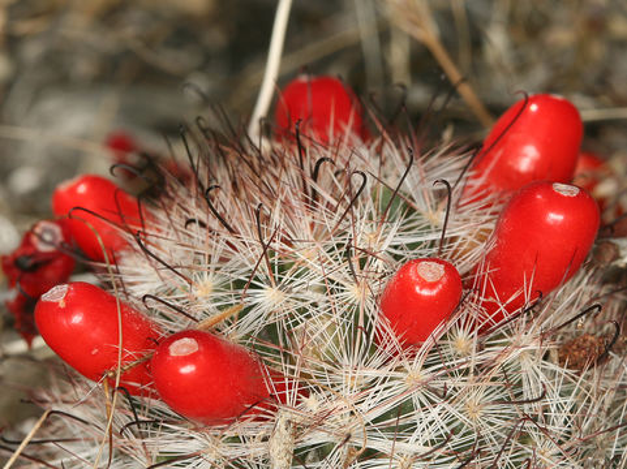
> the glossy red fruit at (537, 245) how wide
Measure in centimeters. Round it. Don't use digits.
One centimetre.
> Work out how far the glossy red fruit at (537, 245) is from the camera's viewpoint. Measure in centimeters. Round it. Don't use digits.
Ten centimetres.
